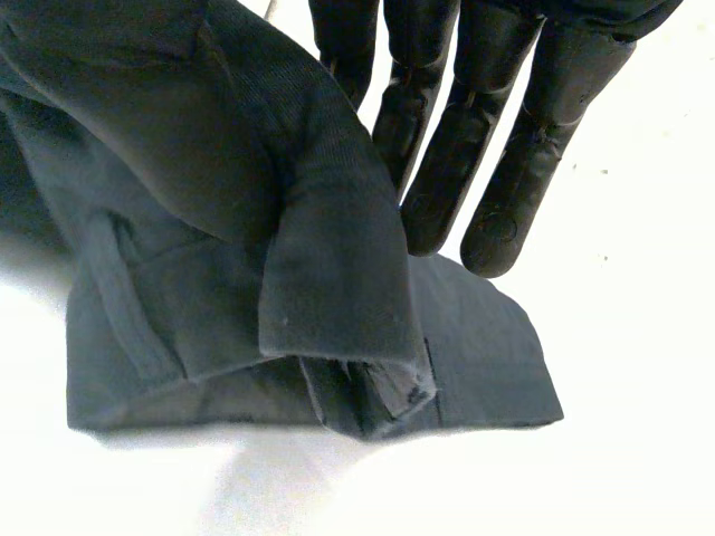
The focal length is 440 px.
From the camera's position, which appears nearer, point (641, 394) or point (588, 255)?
point (641, 394)

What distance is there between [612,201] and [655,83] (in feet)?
0.500

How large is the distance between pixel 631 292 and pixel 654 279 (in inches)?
1.21

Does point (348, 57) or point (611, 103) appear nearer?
point (348, 57)

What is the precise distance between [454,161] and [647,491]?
34.6 cm

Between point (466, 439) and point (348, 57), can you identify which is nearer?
point (348, 57)

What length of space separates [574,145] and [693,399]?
369 millimetres

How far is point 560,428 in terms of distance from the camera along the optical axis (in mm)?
331

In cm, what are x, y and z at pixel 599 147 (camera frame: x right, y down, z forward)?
(33.4, -15.8, 59.3)

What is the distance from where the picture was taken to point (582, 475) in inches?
11.94

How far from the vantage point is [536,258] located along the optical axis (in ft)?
2.166

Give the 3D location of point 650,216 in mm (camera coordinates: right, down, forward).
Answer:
(388, -63, 570)

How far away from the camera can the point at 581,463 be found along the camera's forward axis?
31.3cm

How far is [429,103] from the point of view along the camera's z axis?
0.132 m

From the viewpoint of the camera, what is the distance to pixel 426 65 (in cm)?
12.4

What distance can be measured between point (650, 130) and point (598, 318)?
0.850 feet

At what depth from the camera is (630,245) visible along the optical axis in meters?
0.587

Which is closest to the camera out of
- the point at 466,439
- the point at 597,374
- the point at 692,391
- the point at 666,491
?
the point at 466,439

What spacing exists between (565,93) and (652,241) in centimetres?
58.3

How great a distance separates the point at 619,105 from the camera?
57.4cm

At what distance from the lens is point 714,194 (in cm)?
53.0

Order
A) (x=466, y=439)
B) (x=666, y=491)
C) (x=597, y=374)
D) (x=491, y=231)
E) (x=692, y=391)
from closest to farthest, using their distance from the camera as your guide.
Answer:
(x=491, y=231) → (x=466, y=439) → (x=666, y=491) → (x=597, y=374) → (x=692, y=391)

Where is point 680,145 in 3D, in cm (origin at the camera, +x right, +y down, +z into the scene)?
(40.8, -14.8, 54.3)
